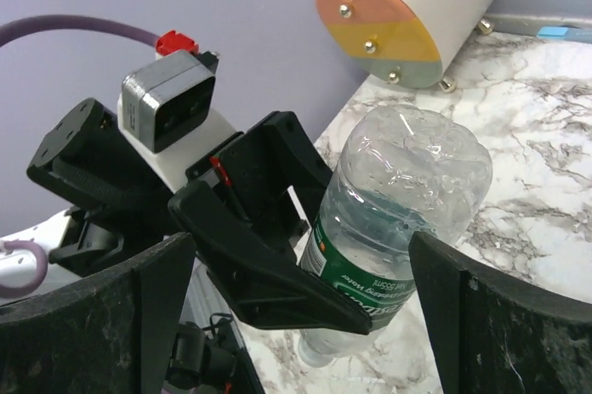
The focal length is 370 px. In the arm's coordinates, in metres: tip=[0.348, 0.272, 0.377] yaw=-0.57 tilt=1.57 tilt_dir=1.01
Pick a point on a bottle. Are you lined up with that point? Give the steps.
Bottle: at (410, 183)
Spot straight below the gripper: (361, 277)
Gap right in the picture: about 0.044 m
Gap up in the picture: about 0.016 m
Picture right, in the arm's axes = (cos(yaw), sin(yaw)) = (cos(-0.57), sin(-0.57)) = (0.842, -0.540)
Picture up, in the arm's axes = (-sin(yaw), cos(yaw)) = (0.540, 0.842)
Move = gap right * picture right + gap up * picture up = 0.044 * (0.842, -0.540) + 0.016 * (0.540, 0.842) = (0.046, -0.010) m
Goal = tip + move = (0.348, 0.272) + (0.046, -0.010) = (0.394, 0.262) m
Length of the move = sqrt(0.046^2 + (-0.010)^2) = 0.047 m
Lined up (within 0.02 m)? 0.047 >= 0.02, so no
